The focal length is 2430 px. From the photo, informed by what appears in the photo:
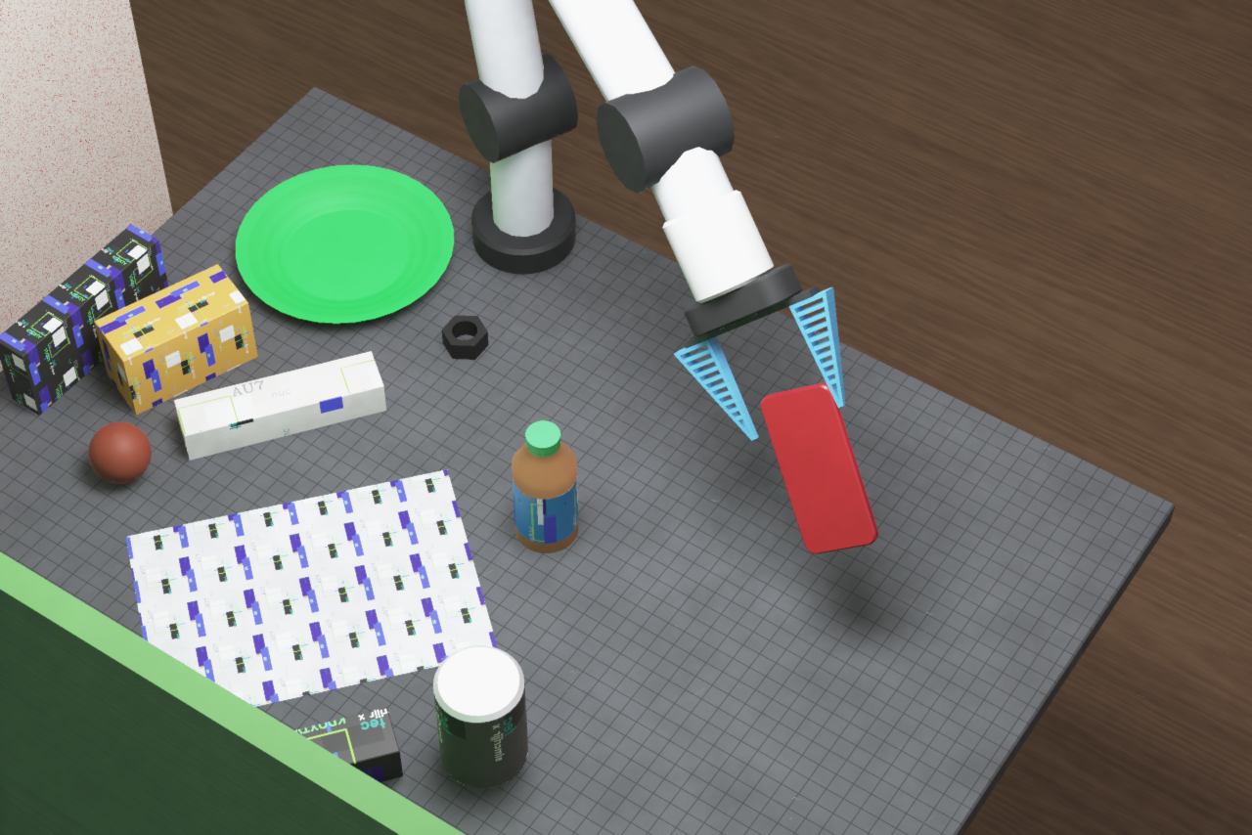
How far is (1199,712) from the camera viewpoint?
2.844 metres

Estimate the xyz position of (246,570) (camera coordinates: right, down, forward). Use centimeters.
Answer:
(-33.9, 13.7, 216.9)

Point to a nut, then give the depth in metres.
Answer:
(465, 329), 2.341 metres

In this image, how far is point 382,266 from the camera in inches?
94.51

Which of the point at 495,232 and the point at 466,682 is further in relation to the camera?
the point at 495,232

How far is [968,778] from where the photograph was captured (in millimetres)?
2032

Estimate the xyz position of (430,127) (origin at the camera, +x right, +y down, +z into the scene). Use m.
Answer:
(-0.279, -0.415, 3.472)

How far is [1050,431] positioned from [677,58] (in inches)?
33.46

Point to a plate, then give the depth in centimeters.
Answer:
(344, 243), 242.0 centimeters

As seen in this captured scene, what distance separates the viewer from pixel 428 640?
6.958ft

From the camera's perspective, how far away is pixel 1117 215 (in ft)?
11.026

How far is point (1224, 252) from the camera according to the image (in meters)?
3.316

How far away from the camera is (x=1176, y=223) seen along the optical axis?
335.1 cm

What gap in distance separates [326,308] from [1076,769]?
105.4 cm

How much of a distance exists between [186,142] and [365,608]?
1.479 m

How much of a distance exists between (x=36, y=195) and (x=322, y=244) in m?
0.461

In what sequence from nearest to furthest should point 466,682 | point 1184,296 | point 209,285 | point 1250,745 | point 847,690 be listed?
point 466,682 → point 847,690 → point 209,285 → point 1250,745 → point 1184,296

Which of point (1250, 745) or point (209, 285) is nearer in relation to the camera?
point (209, 285)

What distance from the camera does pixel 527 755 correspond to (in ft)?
6.699
